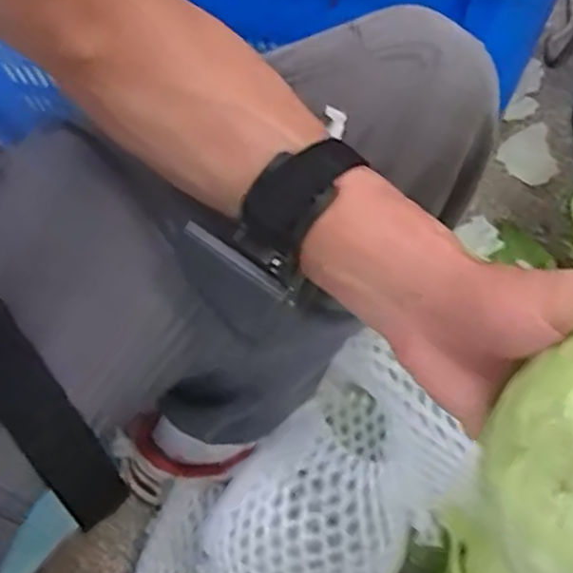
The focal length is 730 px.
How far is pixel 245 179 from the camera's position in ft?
1.163

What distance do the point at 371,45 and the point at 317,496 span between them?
0.983 feet

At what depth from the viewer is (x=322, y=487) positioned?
20.09 inches

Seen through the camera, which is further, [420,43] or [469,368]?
[420,43]

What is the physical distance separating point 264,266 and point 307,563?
0.826ft

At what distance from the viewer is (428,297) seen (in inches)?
12.49

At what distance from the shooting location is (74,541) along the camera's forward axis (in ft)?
2.330

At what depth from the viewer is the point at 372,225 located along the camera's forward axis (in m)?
0.330

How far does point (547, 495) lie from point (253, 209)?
184mm

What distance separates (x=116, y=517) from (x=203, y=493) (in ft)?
0.376

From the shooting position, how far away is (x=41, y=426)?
1.274 ft

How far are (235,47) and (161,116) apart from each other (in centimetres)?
5.4

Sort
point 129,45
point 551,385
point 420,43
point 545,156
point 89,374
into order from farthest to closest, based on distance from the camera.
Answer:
point 545,156, point 89,374, point 420,43, point 129,45, point 551,385

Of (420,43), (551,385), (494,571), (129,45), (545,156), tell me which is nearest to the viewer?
(551,385)

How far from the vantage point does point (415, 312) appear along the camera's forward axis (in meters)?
0.322

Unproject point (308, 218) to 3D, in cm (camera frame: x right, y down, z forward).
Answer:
(1.0, -3.2, 34.2)

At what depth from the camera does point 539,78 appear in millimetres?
905

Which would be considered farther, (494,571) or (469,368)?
(494,571)

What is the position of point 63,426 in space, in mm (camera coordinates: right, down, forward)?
(-115, 72, 390)

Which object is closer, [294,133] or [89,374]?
[294,133]

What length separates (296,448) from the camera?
526mm

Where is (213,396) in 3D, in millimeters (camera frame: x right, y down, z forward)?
(-57, 86, 586)

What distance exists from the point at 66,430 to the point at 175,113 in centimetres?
17.3
